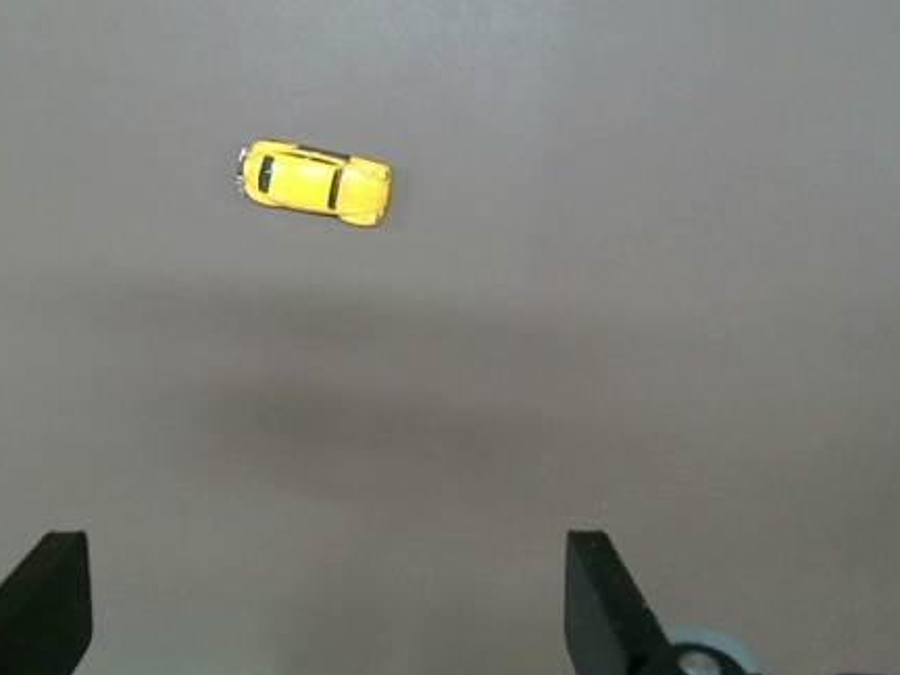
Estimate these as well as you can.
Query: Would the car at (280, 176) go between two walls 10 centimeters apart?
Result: yes
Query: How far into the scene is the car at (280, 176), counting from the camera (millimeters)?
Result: 562
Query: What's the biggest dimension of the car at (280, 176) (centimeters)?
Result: 10.8
